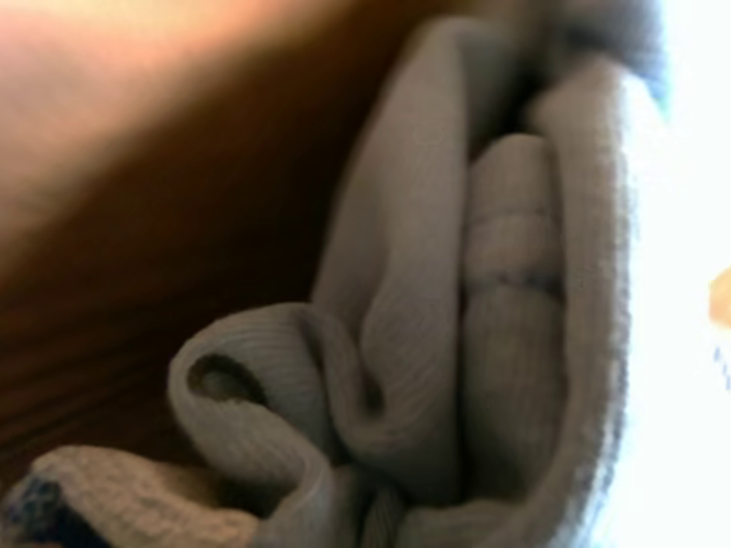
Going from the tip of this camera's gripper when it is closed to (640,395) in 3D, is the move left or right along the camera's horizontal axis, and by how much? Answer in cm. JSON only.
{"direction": "right", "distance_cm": 2.9}

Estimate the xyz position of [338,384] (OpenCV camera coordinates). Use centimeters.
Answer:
(-0.4, 1.7, 7.7)

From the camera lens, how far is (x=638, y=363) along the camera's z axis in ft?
0.200

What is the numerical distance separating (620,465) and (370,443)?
0.033m

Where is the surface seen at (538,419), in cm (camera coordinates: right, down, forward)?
(2.3, 2.0, 6.5)

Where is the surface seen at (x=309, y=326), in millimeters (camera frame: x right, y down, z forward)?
(-9, 8, 80)

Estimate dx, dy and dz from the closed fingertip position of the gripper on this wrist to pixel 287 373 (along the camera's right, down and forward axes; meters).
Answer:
(-0.018, -0.019, -0.018)

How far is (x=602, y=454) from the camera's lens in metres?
0.058

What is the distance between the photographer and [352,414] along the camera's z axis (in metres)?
0.074

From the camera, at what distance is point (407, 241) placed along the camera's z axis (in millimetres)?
75

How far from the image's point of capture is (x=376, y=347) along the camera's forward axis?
0.074m

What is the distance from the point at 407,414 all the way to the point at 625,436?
0.029m

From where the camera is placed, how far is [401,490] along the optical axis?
0.239 feet

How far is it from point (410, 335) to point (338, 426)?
0.018 m

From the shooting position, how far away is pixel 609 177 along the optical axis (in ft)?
0.221

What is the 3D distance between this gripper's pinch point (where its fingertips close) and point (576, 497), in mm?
43

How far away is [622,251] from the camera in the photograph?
0.212 ft

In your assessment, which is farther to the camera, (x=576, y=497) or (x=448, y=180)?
(x=448, y=180)

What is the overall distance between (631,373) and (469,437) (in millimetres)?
24

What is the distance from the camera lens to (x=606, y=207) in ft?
0.218
